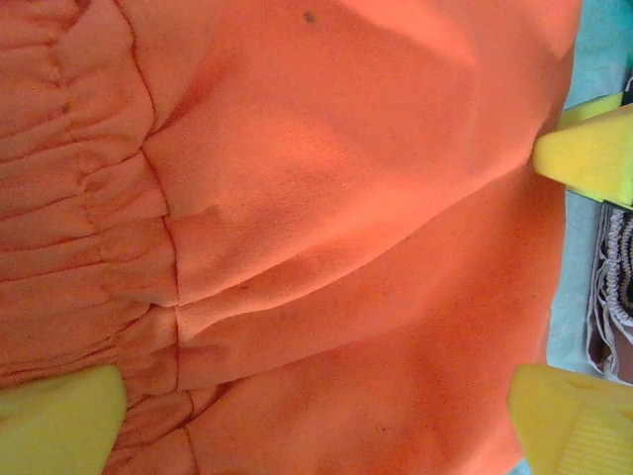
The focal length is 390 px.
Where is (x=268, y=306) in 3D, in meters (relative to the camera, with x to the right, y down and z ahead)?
(-0.013, 0.020, 0.117)

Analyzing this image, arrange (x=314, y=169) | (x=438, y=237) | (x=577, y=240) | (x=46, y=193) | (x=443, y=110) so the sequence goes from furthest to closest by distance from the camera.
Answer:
(x=577, y=240) → (x=438, y=237) → (x=443, y=110) → (x=314, y=169) → (x=46, y=193)

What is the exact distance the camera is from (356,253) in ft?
0.418

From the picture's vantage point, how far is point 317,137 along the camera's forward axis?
0.108 meters

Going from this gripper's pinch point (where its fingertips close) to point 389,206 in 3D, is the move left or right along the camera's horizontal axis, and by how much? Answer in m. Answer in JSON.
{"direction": "right", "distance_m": 0.025}

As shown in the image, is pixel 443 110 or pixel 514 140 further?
pixel 514 140

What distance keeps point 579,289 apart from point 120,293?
378mm

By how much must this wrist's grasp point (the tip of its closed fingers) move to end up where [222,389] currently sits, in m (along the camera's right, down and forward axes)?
(-0.027, 0.010, 0.023)

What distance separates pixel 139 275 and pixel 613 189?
163mm

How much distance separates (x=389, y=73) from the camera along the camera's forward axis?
0.121 meters

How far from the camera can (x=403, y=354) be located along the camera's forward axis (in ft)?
0.506

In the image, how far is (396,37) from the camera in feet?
0.392

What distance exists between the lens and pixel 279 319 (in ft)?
0.410

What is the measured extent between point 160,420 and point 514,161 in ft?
0.563

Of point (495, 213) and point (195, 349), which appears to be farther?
point (495, 213)

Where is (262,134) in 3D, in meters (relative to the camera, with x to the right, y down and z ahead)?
(-0.013, -0.028, 0.102)

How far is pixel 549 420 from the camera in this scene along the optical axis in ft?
0.256

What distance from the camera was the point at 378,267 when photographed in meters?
0.147

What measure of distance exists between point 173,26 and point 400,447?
6.02 inches

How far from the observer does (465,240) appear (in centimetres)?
17.3

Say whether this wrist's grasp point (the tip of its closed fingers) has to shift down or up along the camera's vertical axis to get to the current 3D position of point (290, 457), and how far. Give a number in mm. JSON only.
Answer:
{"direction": "down", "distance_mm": 34}

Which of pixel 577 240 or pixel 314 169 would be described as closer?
pixel 314 169

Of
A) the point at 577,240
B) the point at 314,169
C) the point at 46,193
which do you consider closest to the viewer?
the point at 46,193

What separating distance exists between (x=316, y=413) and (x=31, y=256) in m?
0.094

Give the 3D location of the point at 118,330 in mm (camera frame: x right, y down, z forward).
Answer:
(-48, 23, 97)

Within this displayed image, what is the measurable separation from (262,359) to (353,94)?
0.085m

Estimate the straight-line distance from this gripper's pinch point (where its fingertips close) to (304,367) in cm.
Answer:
3.9
